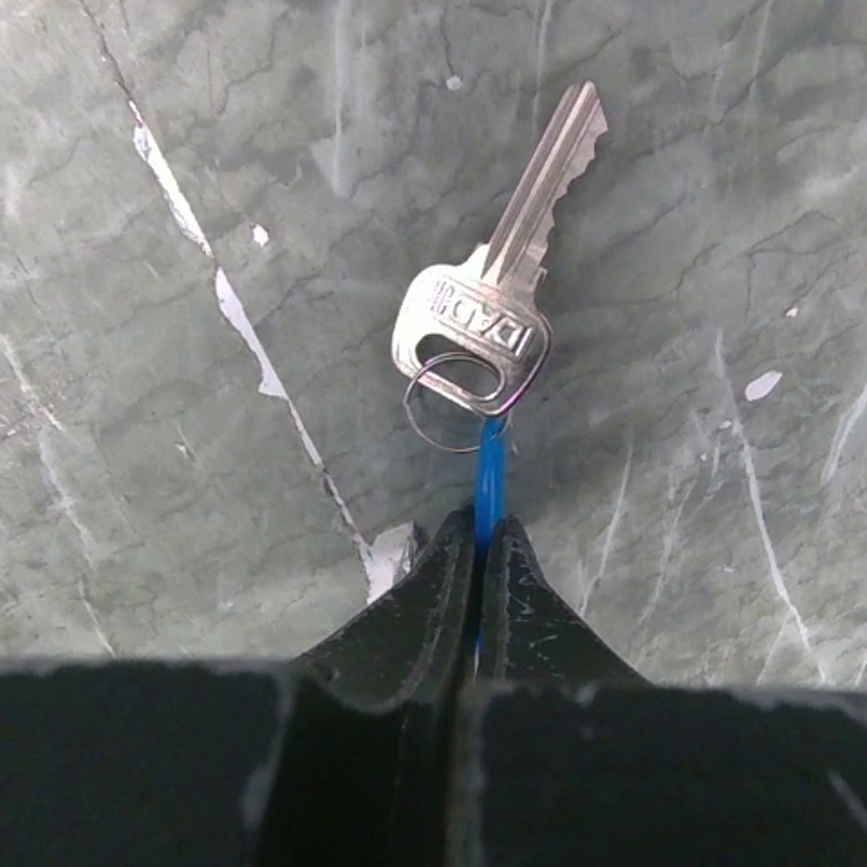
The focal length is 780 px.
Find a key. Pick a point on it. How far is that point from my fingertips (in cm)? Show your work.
Where the fingertips would meet: at (489, 530), depth: about 14.9 cm
Key: at (468, 306), depth: about 12.7 cm
Ahead = object depth - fingertip depth = 12.7 - 14.9 = -2.2 cm
Right of the fingertips: about -0.3 cm
Down from the fingertips: about -3.9 cm
Total distance = sqrt(ahead^2 + right^2 + down^2) = sqrt((-2.2)^2 + (-0.3)^2 + (-3.9)^2) = 4.5 cm
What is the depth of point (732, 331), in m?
0.147
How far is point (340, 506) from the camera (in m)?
0.144
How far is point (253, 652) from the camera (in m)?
0.156
